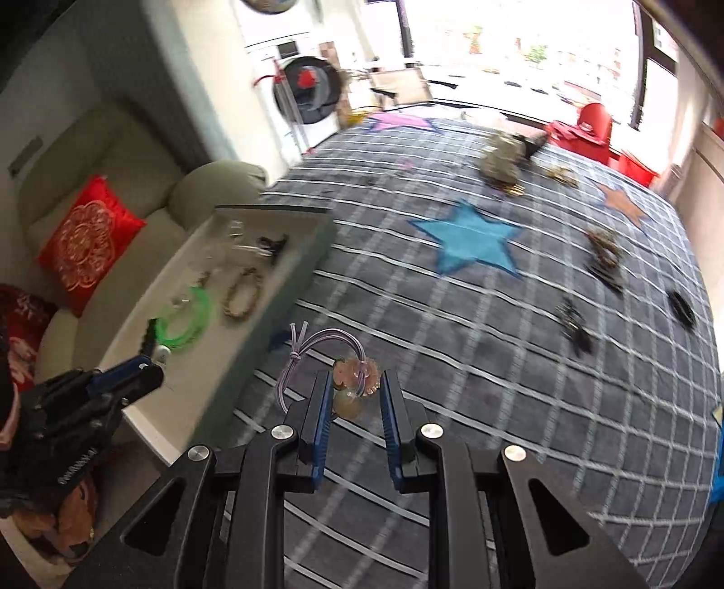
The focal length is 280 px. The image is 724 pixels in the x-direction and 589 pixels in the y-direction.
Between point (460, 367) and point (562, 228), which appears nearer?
point (460, 367)

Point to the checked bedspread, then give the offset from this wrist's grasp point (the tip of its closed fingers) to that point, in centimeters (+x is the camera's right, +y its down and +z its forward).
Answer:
(498, 363), offset (11.2, 0.5, 6.7)

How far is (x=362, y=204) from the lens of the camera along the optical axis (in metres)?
0.336

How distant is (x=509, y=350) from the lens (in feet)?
0.654

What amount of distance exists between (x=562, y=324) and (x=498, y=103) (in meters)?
2.136

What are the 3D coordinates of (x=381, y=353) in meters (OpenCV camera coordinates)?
(0.022, 0.035, 0.221)

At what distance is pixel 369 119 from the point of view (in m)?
0.540

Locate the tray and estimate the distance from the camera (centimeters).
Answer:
(150, 345), 26.3 centimeters

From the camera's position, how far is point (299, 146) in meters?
1.196

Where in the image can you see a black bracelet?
(681, 308)

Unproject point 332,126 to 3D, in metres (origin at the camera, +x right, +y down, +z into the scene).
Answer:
(-0.162, -1.365, 1.748)

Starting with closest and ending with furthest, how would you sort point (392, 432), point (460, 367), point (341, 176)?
point (392, 432) < point (460, 367) < point (341, 176)

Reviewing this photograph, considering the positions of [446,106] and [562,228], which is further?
[446,106]

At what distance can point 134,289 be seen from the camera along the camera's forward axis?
50.7 cm

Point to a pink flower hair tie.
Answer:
(355, 378)

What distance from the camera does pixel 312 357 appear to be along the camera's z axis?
0.752 ft

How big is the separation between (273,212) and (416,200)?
177 mm

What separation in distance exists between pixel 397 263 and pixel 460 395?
140 millimetres

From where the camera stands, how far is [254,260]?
0.957ft

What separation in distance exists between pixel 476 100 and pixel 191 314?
225.5 centimetres

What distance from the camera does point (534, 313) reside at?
0.212 meters

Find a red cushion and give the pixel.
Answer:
[88,243]
